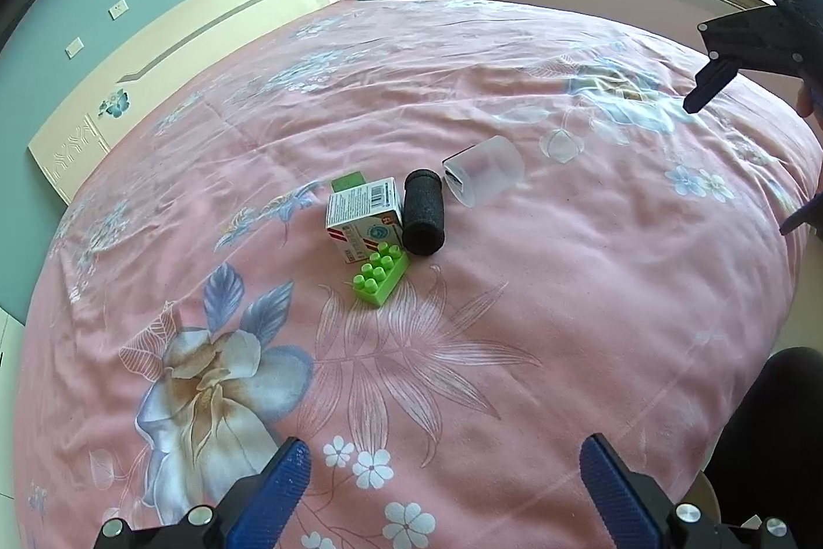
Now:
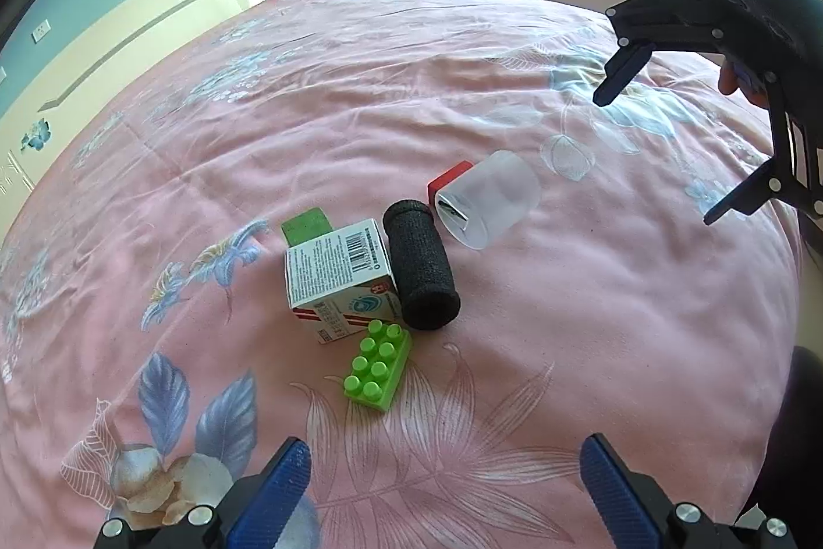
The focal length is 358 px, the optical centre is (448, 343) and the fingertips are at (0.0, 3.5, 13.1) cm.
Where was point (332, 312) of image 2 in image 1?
[355, 236]
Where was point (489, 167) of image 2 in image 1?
[484, 147]
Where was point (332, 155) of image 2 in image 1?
[378, 139]
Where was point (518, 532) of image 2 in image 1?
[455, 401]
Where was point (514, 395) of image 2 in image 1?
[473, 301]
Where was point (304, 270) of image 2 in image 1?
[340, 206]
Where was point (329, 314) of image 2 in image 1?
[352, 237]
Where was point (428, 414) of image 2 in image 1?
[409, 310]
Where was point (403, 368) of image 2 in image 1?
[398, 279]
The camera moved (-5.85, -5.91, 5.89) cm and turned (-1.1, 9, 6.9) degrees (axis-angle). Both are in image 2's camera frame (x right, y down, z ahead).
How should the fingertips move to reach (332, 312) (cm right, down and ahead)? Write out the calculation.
Match in image 1: (355, 236)
Lens distortion: too large to triangulate
Depth by eye ≈ 18.1 cm
Right of the camera ≈ -6.1 cm
Down from the camera ≈ -1.6 cm
From the fingertips = (right, down, depth) − fingertips = (-6.1, -1.6, 18.1) − (0.0, 3.5, 13.1) = (-6.1, -5.1, 5.0) cm
Between the fingers? no
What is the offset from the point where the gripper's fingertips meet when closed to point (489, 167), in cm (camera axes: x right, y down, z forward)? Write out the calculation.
Match in image 1: (484, 147)
Lens distortion: large, but it has little effect on this depth
With the camera's turn undone = (484, 147) rotated by (1.1, -9, -6.9) degrees = (403, 138)
Parallax in x = 403 − 489 = -86 px
Pixels from centre = 403 − 448 = -45 px
Depth = (focal length × move right − pixels from centre × move ahead) / parallax = (358 × (-5.85) − (-45) × 5.89) / (-86) = (-2094.3 − (-265.05)) / (-86) = -1829.25 / (-86) = 21.3 cm
Right of the camera ≈ 2.7 cm
Down from the camera ≈ -11.6 cm
From the fingertips = (right, down, depth) − fingertips = (2.7, -11.6, 21.3) − (0.0, 3.5, 13.1) = (2.7, -15.1, 8.2) cm
Between the fingers? no
